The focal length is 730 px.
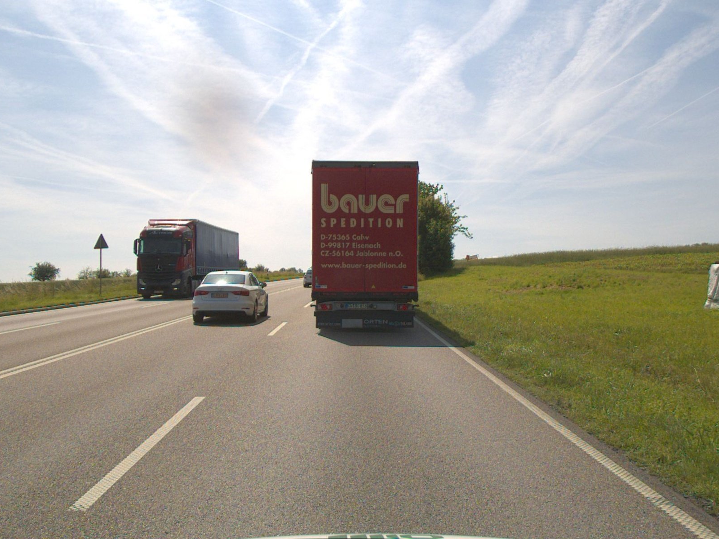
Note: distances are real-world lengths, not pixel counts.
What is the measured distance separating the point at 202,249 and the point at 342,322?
2578 cm

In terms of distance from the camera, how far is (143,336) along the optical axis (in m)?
15.9

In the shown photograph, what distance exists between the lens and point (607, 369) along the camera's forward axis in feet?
33.8

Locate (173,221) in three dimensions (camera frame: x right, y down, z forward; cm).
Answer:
(-1057, -258, 4094)

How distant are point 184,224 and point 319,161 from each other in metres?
24.6

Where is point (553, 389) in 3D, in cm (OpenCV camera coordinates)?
(244, 144, 916)

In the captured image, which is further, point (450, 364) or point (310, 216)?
point (310, 216)

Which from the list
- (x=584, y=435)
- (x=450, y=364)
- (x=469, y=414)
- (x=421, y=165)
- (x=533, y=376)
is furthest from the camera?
(x=421, y=165)

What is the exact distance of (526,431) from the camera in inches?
270

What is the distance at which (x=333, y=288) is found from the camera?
665 inches

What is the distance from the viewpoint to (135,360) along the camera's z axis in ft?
39.2

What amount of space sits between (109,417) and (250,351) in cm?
578

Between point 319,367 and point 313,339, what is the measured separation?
4.38m

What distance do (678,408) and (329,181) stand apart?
10.6 m

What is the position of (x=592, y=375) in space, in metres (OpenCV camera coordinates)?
(3.14, 1.36, 9.87)

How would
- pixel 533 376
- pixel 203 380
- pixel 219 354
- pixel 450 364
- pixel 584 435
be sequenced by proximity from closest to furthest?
pixel 584 435, pixel 203 380, pixel 533 376, pixel 450 364, pixel 219 354

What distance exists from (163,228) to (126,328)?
21235 millimetres

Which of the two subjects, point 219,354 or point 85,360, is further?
point 219,354

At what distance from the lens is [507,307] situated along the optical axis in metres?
26.8

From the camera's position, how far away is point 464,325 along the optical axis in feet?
63.2

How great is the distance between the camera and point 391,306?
56.3 feet

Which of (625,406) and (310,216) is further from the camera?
(310,216)

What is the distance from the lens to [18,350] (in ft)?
44.6
